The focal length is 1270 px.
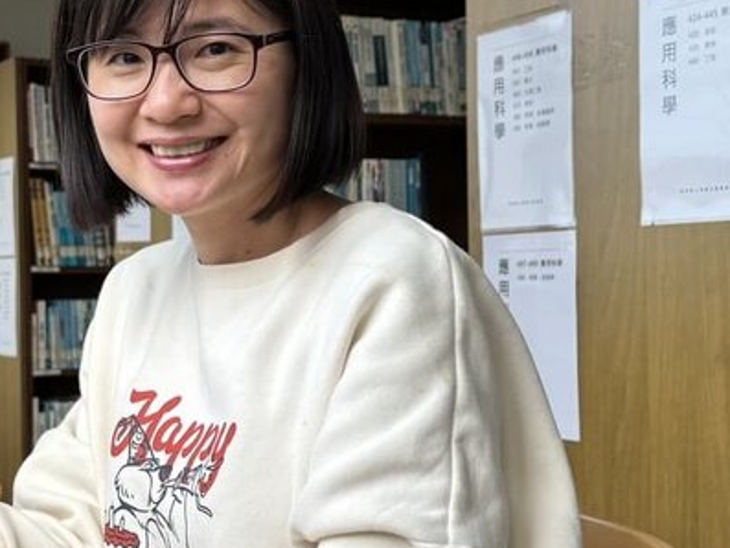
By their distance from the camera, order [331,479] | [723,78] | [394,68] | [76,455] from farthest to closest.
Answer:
[394,68], [723,78], [76,455], [331,479]

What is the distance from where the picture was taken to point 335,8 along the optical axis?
110cm

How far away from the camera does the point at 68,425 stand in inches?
52.2

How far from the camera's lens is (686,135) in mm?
2153

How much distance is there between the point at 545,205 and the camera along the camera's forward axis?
8.02ft

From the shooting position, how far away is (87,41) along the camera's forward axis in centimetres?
107

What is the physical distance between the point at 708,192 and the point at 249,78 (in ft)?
4.15

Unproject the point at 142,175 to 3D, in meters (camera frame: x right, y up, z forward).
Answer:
(-0.19, 0.08, 1.07)

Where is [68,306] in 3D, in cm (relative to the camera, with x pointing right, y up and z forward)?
(-115, -12, 484)

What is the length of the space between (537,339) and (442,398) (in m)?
1.55

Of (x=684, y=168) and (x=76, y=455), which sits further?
(x=684, y=168)

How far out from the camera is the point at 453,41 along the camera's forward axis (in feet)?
13.4

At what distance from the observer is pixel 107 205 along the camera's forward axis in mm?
1292

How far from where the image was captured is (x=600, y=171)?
2332 millimetres

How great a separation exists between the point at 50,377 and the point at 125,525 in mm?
4003

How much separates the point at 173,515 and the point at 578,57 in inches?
60.1

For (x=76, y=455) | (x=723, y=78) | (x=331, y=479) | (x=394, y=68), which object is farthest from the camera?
(x=394, y=68)

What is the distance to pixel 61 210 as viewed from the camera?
15.5 feet

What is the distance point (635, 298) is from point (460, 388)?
53.8 inches

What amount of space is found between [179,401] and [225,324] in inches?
3.2

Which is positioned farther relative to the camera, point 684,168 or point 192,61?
point 684,168

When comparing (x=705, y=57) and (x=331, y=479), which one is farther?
(x=705, y=57)

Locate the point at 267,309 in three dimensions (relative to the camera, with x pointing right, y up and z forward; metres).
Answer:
(-0.08, -0.03, 1.08)
